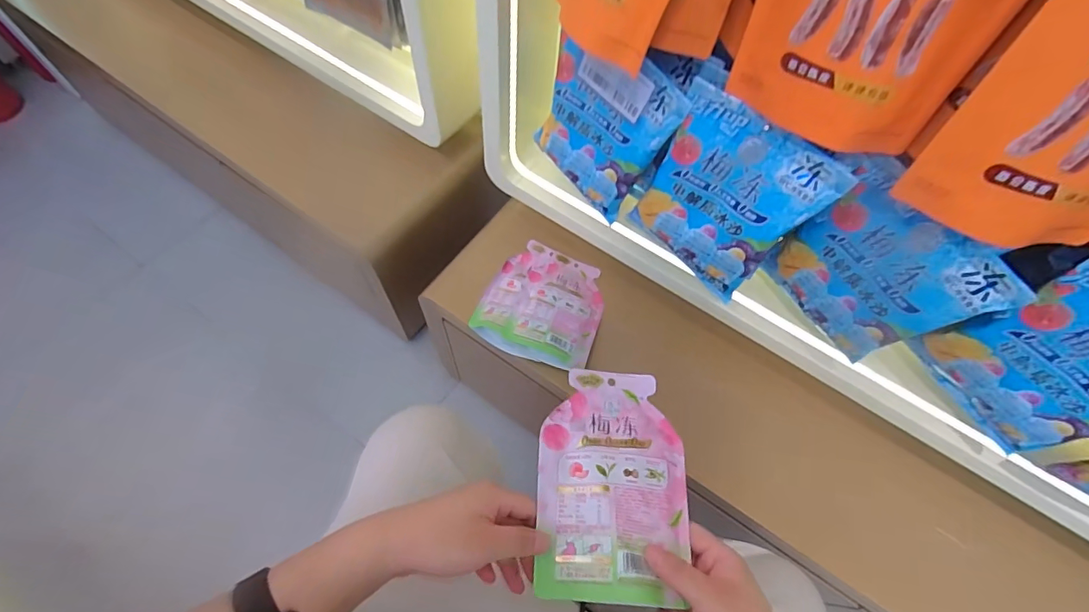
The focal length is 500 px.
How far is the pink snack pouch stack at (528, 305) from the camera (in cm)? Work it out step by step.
Edge pixels: (487, 287), (596, 335)
Physical size ≈ 18.4 cm
Size in pixels = sqrt((596 - 487)^2 + (335 - 287)^2) = 119 px
Distance = focal length * physical size / size in pixels = 500 * 18.4 / 119 = 77.3 cm
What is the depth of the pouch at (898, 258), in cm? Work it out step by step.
Edge pixels: (837, 155), (1013, 306)
Physical size ≈ 23.9 cm
Size in pixels = sqrt((1013 - 837)^2 + (306 - 155)^2) = 232 px
Distance = focal length * physical size / size in pixels = 500 * 23.9 / 232 = 51.5 cm
